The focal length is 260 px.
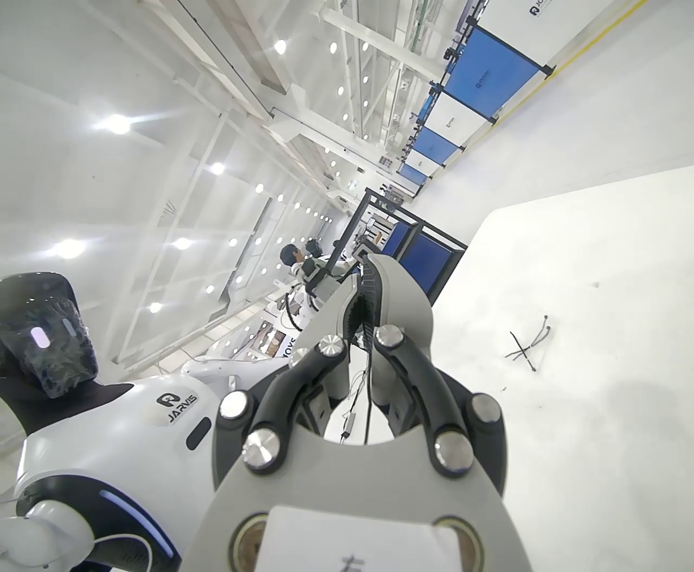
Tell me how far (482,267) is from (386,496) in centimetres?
73.0

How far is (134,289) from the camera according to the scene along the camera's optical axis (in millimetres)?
3694

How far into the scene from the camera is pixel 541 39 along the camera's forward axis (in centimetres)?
266.7

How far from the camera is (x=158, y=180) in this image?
10.614 feet

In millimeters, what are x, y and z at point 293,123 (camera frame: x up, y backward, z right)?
(2698, -4594, -1122)

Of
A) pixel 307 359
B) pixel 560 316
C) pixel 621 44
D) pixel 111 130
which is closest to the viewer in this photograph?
pixel 307 359

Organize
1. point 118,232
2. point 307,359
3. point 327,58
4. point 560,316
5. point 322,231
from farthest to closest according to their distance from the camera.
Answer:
point 322,231, point 327,58, point 118,232, point 560,316, point 307,359

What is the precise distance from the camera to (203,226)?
4.386 metres

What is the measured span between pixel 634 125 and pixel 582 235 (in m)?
1.658

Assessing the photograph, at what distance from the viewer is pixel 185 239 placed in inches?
163.46

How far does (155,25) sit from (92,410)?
3669mm

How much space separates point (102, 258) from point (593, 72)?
5505 mm

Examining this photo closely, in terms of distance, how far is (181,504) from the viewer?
341 mm

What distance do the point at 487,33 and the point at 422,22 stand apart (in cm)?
188.3

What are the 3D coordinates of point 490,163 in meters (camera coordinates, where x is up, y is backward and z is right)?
(1.458, -3.424, 1.813)

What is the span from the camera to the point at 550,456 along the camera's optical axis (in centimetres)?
28.5

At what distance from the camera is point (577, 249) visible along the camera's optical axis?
41.3cm

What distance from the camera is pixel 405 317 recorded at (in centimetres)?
9.6

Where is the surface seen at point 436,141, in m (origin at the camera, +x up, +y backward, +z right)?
(2.679, -5.235, 1.667)

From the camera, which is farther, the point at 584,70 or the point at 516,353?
the point at 584,70

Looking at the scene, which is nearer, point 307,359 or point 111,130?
point 307,359

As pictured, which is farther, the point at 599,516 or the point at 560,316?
the point at 560,316

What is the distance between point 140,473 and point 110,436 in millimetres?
74
